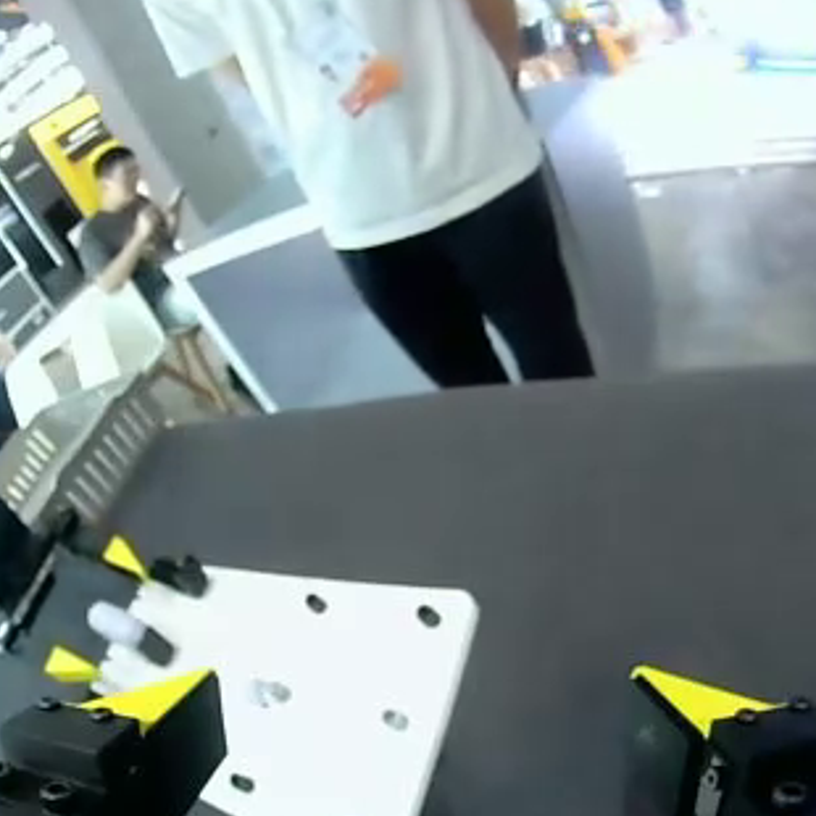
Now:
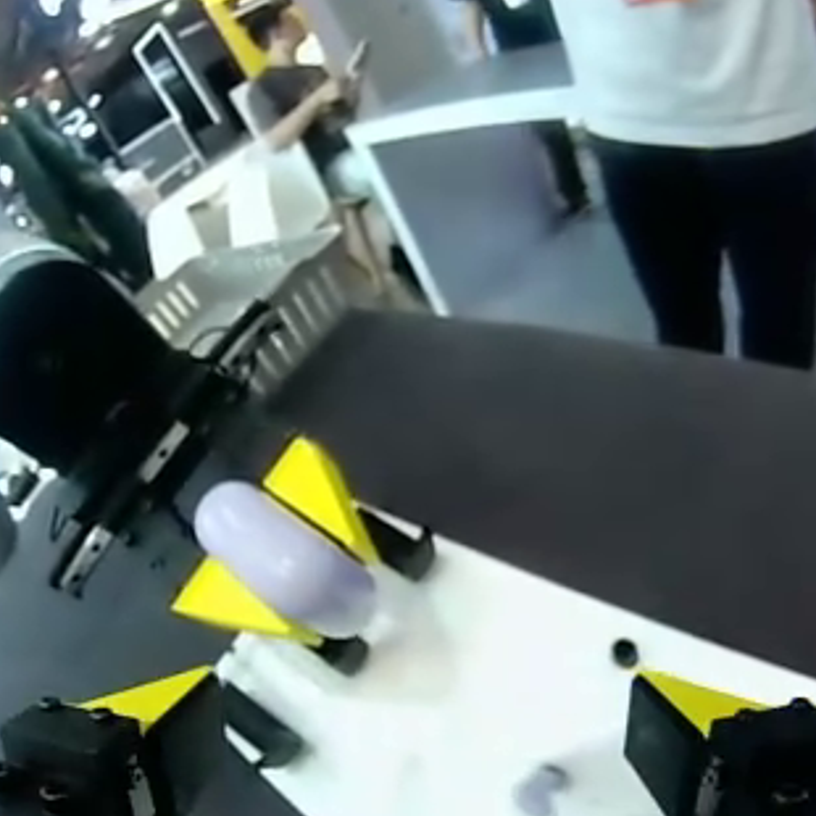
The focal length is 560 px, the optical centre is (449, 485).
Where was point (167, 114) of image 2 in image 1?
[12, 262]
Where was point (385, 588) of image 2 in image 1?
[185, 608]
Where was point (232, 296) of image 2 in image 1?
[78, 435]
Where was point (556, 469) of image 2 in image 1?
[285, 505]
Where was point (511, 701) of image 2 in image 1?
[258, 653]
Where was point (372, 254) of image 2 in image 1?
[212, 377]
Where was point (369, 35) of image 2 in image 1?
[185, 162]
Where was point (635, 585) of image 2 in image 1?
[330, 563]
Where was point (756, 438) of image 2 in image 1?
[416, 445]
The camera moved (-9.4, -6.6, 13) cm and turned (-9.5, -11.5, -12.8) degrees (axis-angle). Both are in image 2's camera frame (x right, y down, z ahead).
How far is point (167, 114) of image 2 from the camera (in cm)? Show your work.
Same point in image 1: (12, 262)
Lens distortion: too large to triangulate
Depth ~ 417.3 cm
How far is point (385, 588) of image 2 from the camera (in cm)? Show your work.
Same point in image 1: (185, 608)
Lens distortion: too large to triangulate
Depth ~ 29.6 cm
